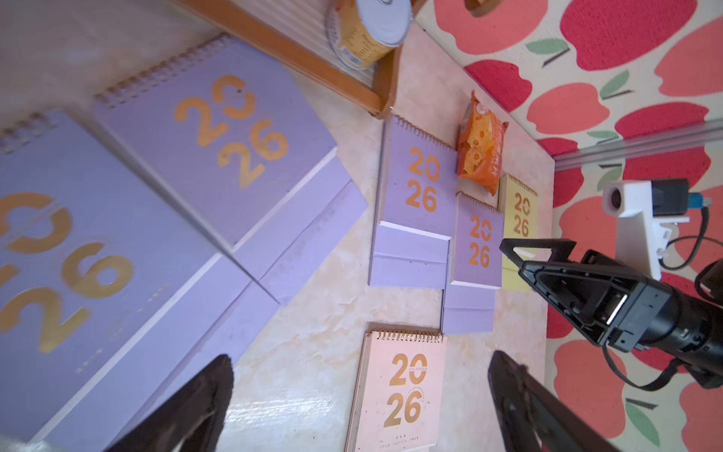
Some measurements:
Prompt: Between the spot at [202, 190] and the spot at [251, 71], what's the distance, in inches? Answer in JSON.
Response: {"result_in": 4.7}

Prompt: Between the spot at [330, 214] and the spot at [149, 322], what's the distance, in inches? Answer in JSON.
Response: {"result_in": 7.2}

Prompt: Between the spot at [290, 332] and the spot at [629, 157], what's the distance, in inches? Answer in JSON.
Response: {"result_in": 34.4}

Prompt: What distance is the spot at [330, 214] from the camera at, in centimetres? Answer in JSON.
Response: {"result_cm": 29.5}

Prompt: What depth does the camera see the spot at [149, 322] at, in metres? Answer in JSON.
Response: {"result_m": 0.198}

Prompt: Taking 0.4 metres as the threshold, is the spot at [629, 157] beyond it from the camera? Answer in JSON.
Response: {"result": true}

